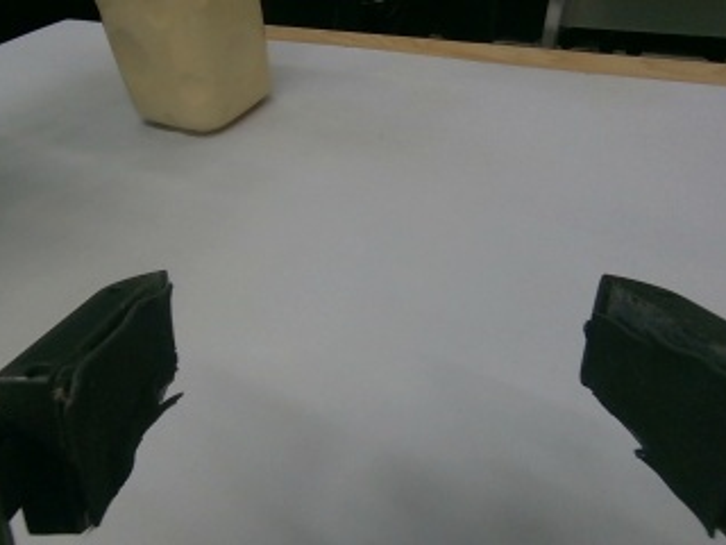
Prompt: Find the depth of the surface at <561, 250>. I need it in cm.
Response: about 22.9 cm

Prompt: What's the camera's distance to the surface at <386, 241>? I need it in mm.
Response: about 239 mm

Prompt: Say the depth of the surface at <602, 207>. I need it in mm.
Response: about 250 mm

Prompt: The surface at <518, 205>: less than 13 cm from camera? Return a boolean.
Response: false

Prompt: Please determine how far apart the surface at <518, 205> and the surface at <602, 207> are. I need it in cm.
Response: about 3.9 cm

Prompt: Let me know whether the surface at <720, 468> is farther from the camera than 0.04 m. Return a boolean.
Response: true

